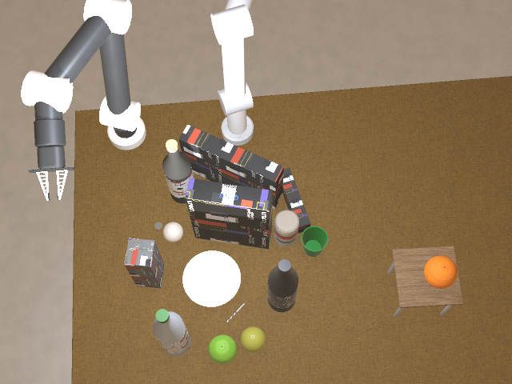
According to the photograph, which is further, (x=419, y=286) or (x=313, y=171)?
(x=313, y=171)

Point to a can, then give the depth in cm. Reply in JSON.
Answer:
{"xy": [286, 228], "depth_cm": 193.9}

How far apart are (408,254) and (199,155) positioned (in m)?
0.620

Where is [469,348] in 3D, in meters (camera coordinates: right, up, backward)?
(0.566, -0.415, -1.929)

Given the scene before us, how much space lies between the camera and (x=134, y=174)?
2.140 meters

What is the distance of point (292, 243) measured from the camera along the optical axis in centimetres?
203.3

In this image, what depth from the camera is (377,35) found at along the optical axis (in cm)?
304.8

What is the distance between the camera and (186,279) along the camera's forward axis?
1.997 m

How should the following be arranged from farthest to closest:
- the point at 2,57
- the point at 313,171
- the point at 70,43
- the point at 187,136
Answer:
the point at 2,57 > the point at 313,171 > the point at 187,136 > the point at 70,43

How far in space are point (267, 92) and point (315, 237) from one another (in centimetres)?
106.0

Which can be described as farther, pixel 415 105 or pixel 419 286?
pixel 415 105

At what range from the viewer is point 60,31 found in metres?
3.071

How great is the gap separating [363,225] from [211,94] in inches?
43.83

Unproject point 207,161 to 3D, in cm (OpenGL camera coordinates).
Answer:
(-13.4, 8.5, -200.6)

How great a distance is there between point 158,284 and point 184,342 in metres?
0.197

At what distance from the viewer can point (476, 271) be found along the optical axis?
6.604 ft

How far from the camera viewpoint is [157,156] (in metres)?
2.163

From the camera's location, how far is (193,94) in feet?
9.658
